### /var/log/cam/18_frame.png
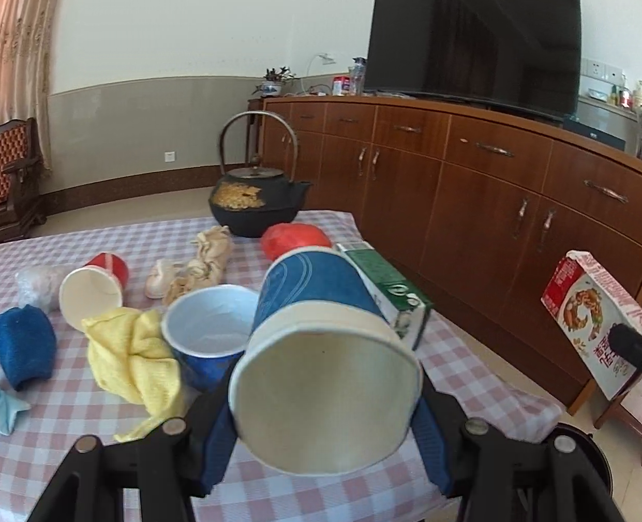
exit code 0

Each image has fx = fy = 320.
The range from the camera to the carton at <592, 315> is 5.9 in.
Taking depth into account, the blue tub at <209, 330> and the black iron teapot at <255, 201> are 9.4 in apart.
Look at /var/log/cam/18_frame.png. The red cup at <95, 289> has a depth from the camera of 9.4 in.
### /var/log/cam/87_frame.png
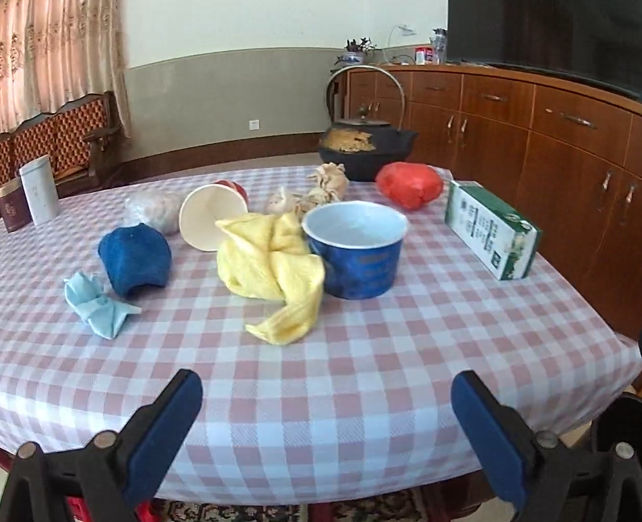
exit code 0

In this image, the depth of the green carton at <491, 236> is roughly 10.4 in.
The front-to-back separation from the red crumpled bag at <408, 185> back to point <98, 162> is 49.8 in.
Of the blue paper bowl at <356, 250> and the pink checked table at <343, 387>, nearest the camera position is the pink checked table.
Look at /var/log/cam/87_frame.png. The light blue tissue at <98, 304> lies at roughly 7.5 in from the camera.
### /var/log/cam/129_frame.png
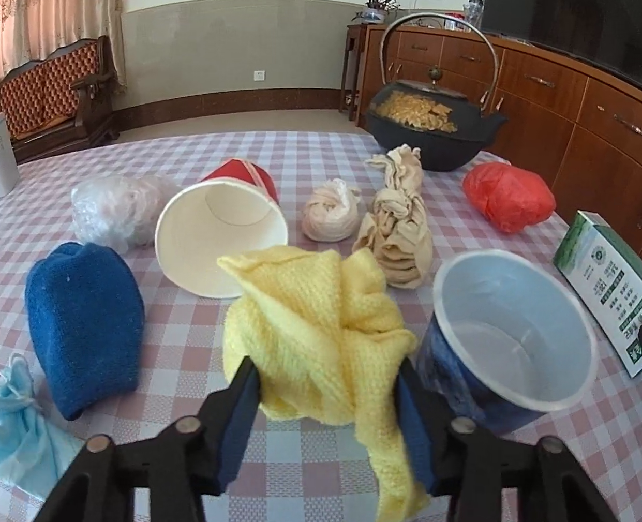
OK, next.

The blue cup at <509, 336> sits 6.2 in from the camera.
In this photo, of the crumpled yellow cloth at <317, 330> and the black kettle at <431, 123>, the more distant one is the black kettle.
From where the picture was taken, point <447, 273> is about 4.9 in away.
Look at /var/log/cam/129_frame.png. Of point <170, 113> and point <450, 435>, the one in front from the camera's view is point <450, 435>.
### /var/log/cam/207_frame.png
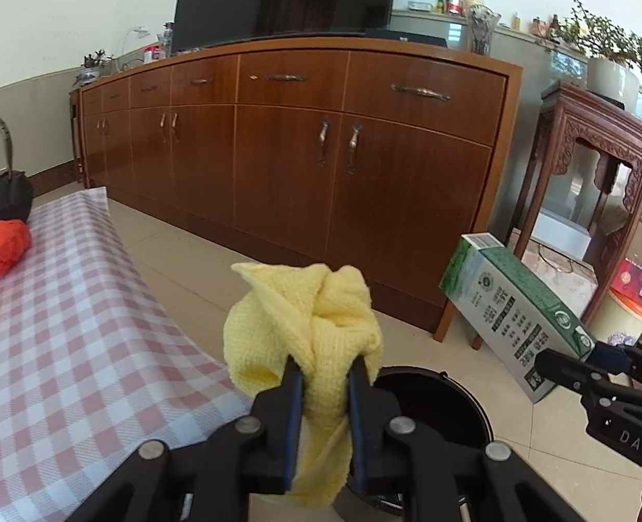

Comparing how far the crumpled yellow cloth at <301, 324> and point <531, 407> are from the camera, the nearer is the crumpled yellow cloth at <301, 324>.
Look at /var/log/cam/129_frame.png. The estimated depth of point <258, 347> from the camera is 4.0 in.
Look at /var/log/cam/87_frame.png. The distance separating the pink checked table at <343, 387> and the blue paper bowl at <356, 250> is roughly 3.5 in.
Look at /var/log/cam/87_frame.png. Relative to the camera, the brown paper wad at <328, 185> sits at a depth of 14.9 in.
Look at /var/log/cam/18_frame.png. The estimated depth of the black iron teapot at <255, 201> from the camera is 16.9 in.
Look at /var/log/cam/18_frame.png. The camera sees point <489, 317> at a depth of 37.3 in.
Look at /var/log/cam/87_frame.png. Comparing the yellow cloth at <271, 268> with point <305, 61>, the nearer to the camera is the yellow cloth at <271, 268>.
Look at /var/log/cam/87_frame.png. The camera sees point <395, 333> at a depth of 8.1 in.
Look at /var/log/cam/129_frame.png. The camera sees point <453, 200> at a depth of 11.3 in.
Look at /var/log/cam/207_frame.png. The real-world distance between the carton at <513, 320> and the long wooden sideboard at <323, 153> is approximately 28.9 in.
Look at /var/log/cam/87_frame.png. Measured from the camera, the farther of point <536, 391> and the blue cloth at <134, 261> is the blue cloth at <134, 261>.
